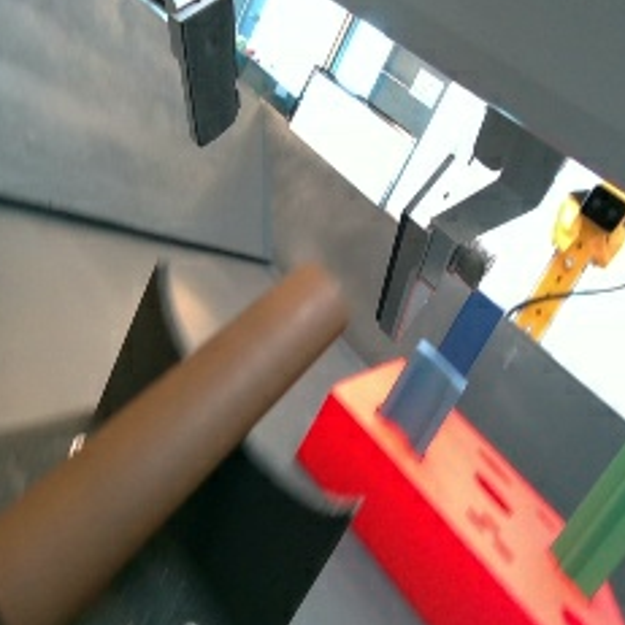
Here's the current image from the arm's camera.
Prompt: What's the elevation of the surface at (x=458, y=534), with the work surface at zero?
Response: ~4.9 cm.

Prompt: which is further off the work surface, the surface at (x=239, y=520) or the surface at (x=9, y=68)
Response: The surface at (x=9, y=68).

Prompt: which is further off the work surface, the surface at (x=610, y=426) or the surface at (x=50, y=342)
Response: The surface at (x=610, y=426).

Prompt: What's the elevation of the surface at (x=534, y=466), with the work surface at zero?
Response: ~5.4 cm.

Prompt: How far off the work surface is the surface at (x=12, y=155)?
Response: ~2.4 cm.

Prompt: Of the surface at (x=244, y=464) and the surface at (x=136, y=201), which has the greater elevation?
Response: The surface at (x=244, y=464).

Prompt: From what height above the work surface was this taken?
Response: ~14.8 cm.

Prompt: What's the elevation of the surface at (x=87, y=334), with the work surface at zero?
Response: ~0.0 cm.

